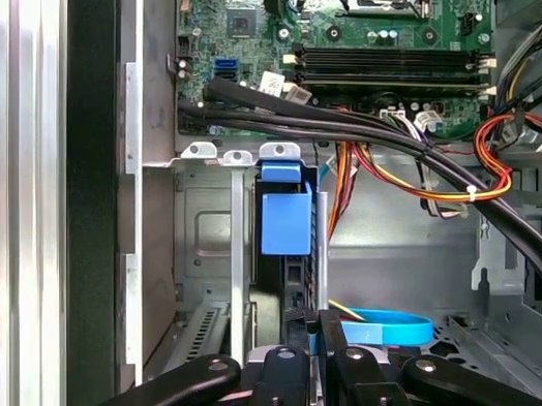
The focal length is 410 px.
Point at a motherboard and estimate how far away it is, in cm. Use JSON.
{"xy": [354, 8], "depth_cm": 31.2}
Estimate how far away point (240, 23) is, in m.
0.31
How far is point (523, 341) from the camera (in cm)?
28.0
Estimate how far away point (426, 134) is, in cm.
31.5
